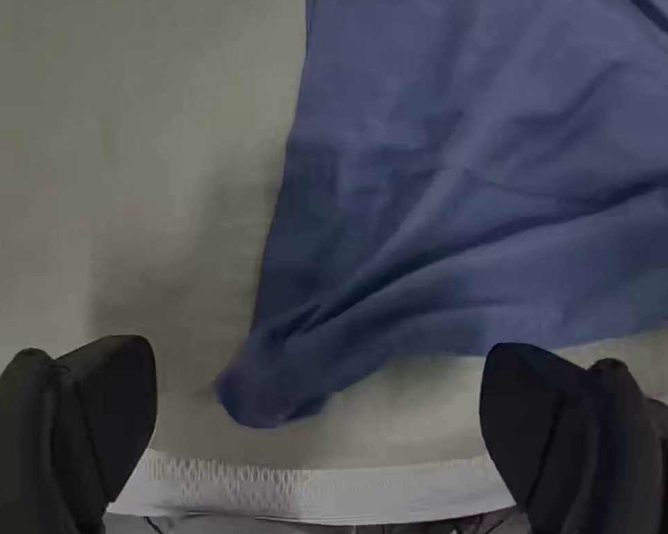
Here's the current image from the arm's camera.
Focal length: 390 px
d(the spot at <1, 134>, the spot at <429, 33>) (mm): 267
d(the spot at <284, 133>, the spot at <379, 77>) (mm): 66
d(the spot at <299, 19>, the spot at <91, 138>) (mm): 138
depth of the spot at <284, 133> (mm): 174
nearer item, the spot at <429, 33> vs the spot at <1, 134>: spot at <1, 134>
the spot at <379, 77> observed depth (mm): 194
